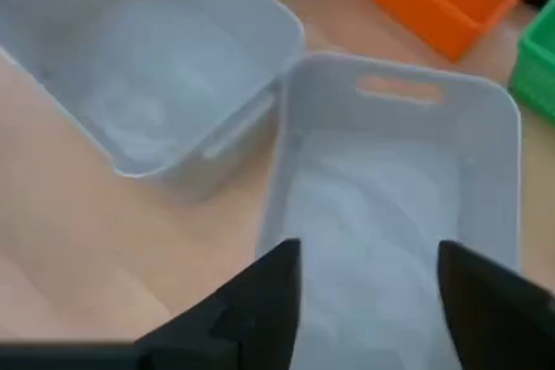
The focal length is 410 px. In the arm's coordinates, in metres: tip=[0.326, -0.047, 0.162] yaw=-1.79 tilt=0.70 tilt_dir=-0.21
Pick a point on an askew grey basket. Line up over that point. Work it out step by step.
Askew grey basket: pixel (392, 203)
Spot straight below the gripper: (354, 306)
Offset right in the picture ≈ 0.029 m
Offset up in the picture ≈ 0.071 m
Picture right, in the arm's axes = (cos(yaw), sin(yaw)) = (cos(-1.79), sin(-1.79)) = (-0.217, -0.976)
Picture up, in the arm's axes = (-sin(yaw), cos(yaw)) = (0.976, -0.217)
Move = offset right * picture right + offset up * picture up = 0.029 * (-0.217, -0.976) + 0.071 * (0.976, -0.217) = (0.063, -0.044) m
New position = tip + move = (0.326, -0.047) + (0.063, -0.044) = (0.389, -0.091) m
Distance to move = sqrt(0.063^2 + (-0.044)^2) = 0.077 m
Lined up before the move (within 0.02 m)? 0.077 >= 0.02, so no
